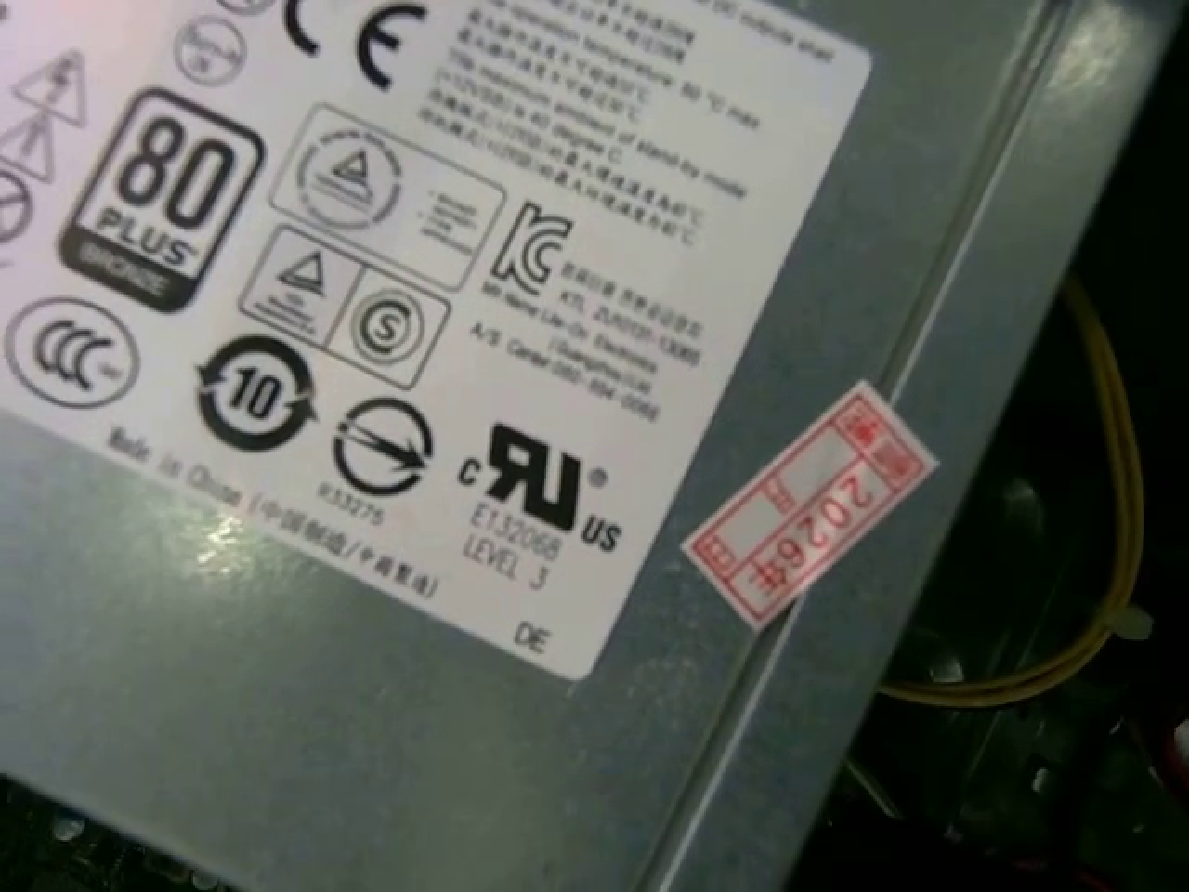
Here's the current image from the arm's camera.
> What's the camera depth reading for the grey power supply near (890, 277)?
45 millimetres
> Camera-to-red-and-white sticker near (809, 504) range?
44 millimetres
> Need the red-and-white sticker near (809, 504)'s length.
15 millimetres
